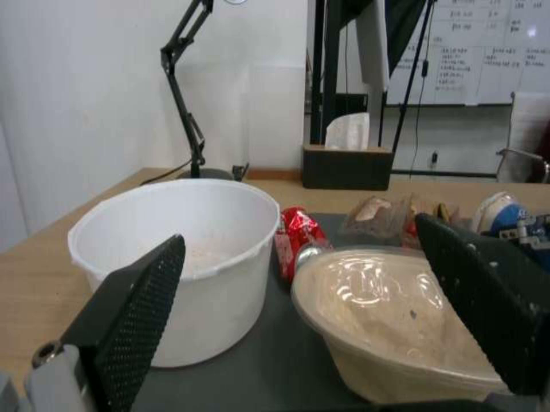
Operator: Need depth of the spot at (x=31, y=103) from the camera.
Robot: about 82.1 cm
